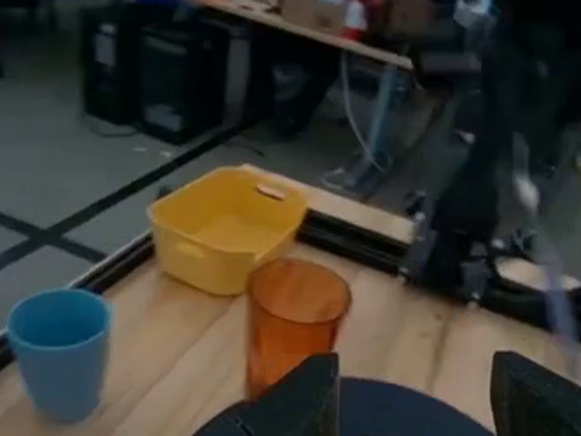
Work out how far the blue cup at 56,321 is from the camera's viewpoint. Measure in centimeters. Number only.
50
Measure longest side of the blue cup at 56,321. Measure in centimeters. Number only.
12
